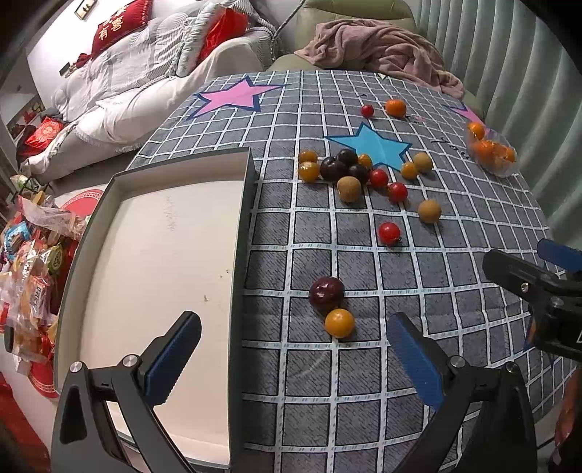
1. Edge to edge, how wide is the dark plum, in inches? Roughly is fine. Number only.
1
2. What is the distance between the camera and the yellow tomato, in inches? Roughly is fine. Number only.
6
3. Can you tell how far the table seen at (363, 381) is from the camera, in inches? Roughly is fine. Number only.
6
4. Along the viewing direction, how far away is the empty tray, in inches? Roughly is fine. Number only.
7
